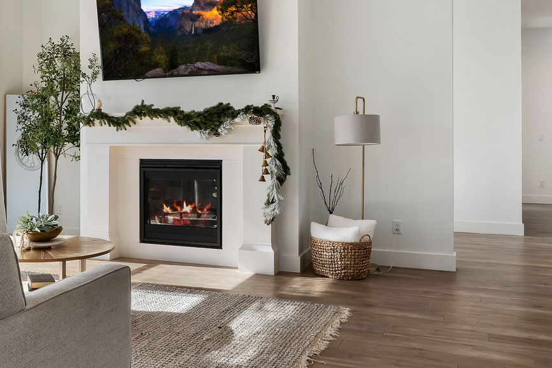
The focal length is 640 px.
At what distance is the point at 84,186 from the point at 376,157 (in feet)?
8.33

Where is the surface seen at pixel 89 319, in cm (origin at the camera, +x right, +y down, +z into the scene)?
(-62, 45, 207)

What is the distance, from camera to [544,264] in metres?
5.98

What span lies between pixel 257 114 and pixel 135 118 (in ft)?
3.54

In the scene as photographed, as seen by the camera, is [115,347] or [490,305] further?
[490,305]

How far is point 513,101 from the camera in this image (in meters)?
7.60

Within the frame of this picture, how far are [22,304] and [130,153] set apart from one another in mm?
3906

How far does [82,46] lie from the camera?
5.54 m

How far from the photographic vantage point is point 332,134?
564cm

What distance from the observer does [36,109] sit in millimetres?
5967

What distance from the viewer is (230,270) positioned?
5.28 metres

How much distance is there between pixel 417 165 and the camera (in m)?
5.55

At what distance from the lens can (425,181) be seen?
555 cm

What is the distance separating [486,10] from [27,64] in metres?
5.15

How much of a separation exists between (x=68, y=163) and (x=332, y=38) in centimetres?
294

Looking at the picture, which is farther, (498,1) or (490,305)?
(498,1)

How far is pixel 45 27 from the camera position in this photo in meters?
6.43

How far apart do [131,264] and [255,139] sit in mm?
1576

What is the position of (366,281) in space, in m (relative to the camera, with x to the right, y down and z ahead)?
(0.62, 0.71, 5.04)

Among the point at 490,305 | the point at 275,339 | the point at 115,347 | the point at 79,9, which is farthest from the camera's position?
the point at 79,9

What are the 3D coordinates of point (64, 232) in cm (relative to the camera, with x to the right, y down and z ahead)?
(-231, 54, 670)

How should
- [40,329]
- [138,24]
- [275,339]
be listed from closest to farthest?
[40,329] → [275,339] → [138,24]

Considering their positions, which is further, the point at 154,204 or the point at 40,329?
the point at 154,204
